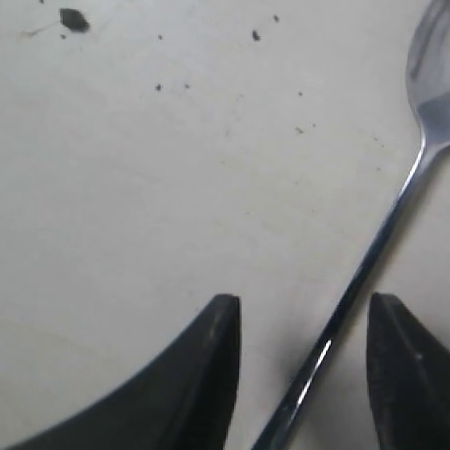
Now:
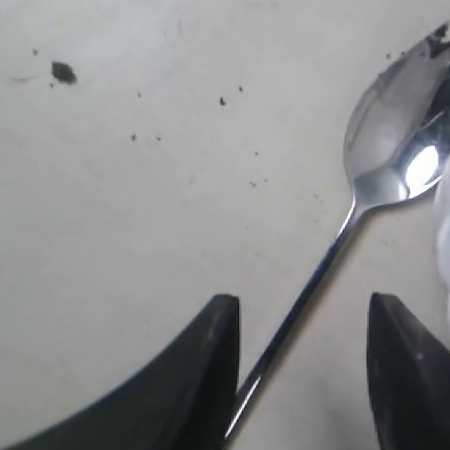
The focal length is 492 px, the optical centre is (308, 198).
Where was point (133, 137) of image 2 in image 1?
[158, 87]
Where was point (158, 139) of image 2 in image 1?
[186, 87]
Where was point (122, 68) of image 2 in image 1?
[138, 8]
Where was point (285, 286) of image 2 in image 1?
[346, 248]
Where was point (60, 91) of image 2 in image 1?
[73, 42]
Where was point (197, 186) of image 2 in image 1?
[235, 139]
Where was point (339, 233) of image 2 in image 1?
[406, 183]
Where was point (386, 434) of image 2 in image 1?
on the gripper
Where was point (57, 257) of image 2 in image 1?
[90, 231]
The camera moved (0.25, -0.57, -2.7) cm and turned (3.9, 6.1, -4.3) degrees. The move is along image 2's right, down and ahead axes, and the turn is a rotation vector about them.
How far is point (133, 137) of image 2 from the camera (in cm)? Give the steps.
Match in image 1: (158, 87)
Lens distortion: small
With the camera's turn undone = (158, 87) rotated by (-3.9, -6.1, 4.3) degrees = (109, 105)
Disparity in y = 105 − 137 = -32 px
Pixels from centre = 105 − 198 = -93 px
Depth = (focal length × move down − pixels from centre × move ahead) / disparity = (492 × (-0.57) − (-93) × (-2.7)) / (-32) = (-280.44 − 251.1) / (-32) = -531.54 / (-32) = 16.6 cm
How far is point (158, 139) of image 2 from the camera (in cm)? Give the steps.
Match in image 1: (186, 87)
Lens distortion: small
With the camera's turn undone = (186, 87) rotated by (-3.9, -6.1, 4.3) degrees = (139, 108)
Disparity in y = 108 − 139 = -31 px
Pixels from centre = 108 − 198 = -90 px
Depth = (focal length × move down − pixels from centre × move ahead) / disparity = (492 × (-0.57) − (-90) × (-2.7)) / (-31) = (-280.44 − 243) / (-31) = -523.44 / (-31) = 16.9 cm
